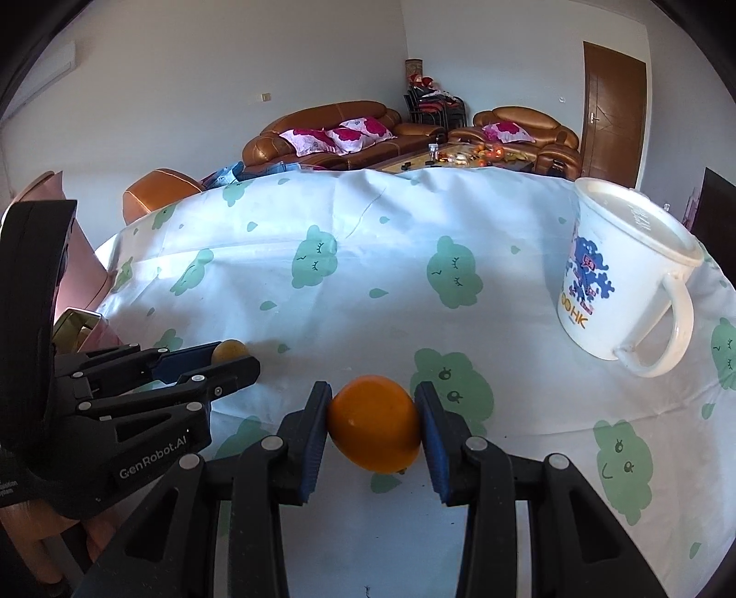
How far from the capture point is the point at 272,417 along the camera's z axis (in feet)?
0.470

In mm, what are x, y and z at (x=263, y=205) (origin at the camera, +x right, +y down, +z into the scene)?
(-111, -115, 263)

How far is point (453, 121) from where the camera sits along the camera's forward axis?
9.732 feet

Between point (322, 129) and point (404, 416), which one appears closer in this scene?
point (404, 416)

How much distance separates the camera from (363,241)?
24.1 cm

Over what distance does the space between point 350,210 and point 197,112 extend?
2.565 meters

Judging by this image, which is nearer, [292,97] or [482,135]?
[292,97]

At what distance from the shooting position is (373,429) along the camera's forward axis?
92mm

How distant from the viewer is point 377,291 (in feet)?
0.689

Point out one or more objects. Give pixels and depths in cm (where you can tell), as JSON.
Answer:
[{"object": "pink jug", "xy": [88, 271]}, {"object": "small fruit", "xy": [229, 350], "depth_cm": 15.6}]

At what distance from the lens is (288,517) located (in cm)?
10.3

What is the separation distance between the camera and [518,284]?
0.199 meters

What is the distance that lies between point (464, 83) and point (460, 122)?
644 millimetres

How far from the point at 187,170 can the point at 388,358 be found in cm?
258.8

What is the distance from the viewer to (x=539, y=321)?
0.567 ft

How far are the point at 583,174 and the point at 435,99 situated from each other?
2.191 metres

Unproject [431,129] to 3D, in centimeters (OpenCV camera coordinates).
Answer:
(69.5, -214.1, 267.2)

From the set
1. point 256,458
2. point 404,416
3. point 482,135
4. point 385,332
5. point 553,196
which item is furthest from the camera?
point 482,135
